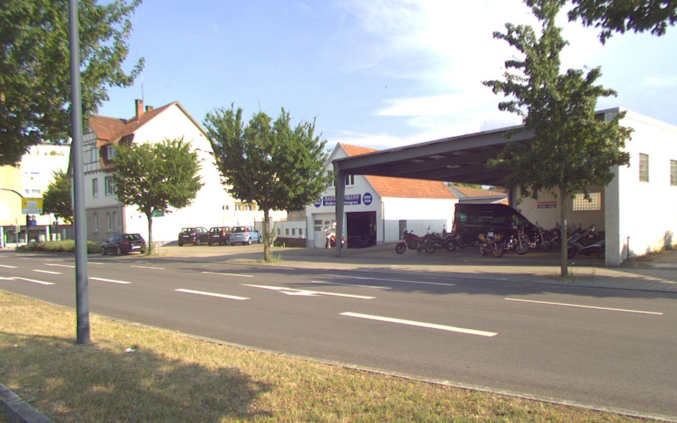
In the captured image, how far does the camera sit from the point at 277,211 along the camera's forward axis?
24.0 metres

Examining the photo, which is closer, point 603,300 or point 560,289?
point 603,300

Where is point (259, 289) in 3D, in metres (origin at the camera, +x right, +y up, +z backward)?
(-2.09, -2.01, -13.40)

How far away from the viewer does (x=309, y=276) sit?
56.7 ft

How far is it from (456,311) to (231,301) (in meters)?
4.78

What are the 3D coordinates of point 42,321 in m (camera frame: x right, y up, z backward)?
(-4.49, -1.63, -7.81)

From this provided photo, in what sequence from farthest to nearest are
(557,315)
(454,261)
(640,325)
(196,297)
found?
(454,261) → (196,297) → (557,315) → (640,325)

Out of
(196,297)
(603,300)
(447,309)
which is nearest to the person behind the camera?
(447,309)

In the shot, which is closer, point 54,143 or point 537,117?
point 54,143

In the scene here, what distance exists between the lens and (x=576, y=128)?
13.8m

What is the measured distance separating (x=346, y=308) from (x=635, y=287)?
25.0 feet

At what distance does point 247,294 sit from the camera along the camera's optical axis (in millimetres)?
12281

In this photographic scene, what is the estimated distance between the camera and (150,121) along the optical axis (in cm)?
4347

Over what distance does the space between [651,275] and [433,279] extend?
6337mm

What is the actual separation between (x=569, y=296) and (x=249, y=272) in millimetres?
12484

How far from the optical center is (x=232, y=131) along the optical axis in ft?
77.8

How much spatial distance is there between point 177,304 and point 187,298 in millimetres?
883

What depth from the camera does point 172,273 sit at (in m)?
20.0

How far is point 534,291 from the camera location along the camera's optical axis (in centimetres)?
1201

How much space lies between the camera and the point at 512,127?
18.9 metres

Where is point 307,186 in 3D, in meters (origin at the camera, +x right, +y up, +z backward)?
(-1.45, 1.13, -24.04)

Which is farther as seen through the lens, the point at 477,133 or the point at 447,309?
the point at 477,133

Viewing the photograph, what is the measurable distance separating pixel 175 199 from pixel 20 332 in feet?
79.9
